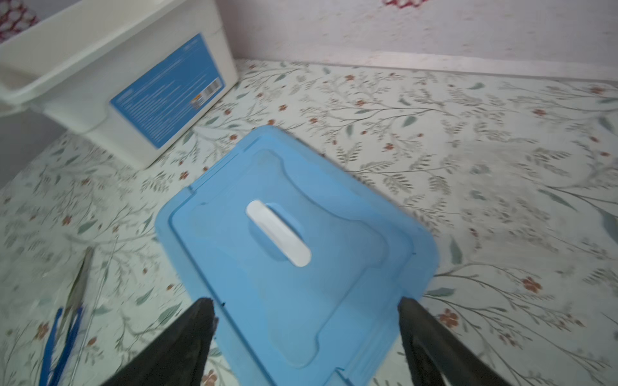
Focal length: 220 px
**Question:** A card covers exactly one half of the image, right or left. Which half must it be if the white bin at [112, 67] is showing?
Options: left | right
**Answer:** right

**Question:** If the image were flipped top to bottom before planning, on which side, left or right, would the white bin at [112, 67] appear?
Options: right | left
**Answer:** left

